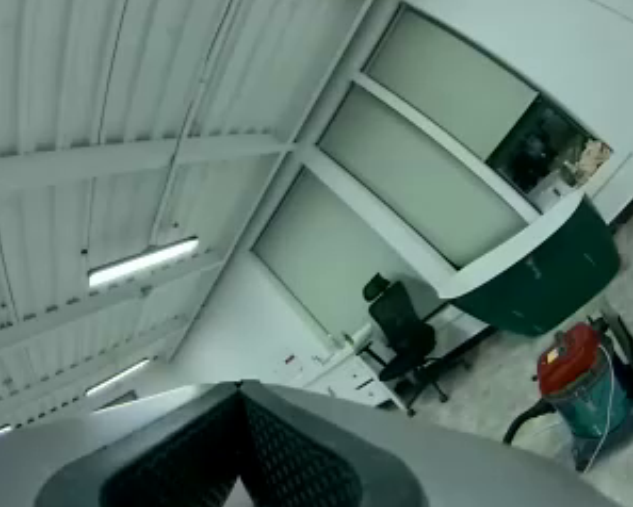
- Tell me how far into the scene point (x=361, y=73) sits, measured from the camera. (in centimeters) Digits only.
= 294.9
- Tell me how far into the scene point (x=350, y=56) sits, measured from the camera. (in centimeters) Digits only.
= 288.5
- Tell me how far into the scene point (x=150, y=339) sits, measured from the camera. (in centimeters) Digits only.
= 466.6
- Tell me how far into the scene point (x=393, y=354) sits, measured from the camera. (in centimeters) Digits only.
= 334.6
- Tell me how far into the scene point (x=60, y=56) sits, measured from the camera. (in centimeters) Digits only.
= 113.8
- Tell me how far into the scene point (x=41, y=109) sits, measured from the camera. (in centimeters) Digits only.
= 125.4
